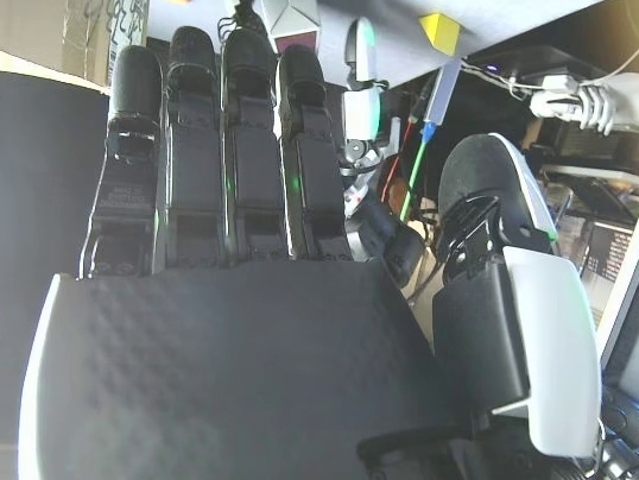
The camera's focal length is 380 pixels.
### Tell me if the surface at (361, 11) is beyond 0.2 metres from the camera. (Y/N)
Y

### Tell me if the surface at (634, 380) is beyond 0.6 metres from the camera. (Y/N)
N

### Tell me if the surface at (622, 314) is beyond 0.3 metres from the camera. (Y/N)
Y

